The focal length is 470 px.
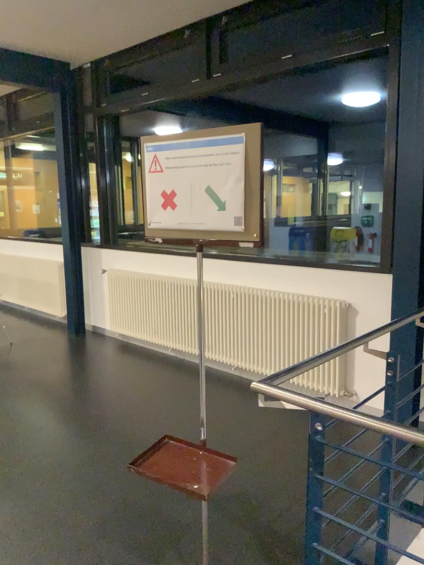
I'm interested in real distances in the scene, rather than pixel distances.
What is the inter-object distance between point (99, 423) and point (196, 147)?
248cm

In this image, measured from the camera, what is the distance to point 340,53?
3426 millimetres

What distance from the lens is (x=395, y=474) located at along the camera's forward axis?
7.42 ft

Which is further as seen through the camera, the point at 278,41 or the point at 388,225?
the point at 278,41

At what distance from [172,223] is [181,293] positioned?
3044 mm

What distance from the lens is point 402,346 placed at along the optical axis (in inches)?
78.2

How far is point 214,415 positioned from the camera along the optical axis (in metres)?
3.53

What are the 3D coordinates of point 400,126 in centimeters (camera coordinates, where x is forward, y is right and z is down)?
(293, 117, -93)

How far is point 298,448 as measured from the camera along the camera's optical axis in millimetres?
3021

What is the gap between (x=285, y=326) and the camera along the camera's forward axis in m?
3.88

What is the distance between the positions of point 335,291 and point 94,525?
228cm

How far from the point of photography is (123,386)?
13.4ft

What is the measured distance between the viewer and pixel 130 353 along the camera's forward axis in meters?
4.95

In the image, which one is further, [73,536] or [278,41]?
[278,41]

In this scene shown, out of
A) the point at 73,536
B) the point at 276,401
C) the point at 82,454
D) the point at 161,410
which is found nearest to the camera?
the point at 276,401

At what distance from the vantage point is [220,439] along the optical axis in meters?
3.16

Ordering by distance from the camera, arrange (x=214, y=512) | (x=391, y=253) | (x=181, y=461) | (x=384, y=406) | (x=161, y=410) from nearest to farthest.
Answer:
(x=181, y=461)
(x=384, y=406)
(x=214, y=512)
(x=391, y=253)
(x=161, y=410)

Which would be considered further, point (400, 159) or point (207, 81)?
point (207, 81)

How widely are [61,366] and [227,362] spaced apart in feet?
5.26

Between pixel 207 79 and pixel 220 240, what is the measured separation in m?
3.26

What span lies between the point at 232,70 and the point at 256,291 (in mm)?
1928

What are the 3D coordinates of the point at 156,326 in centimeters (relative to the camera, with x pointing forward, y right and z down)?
(497, -57, 53)

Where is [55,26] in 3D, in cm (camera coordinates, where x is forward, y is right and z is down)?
(410, -135, -217)
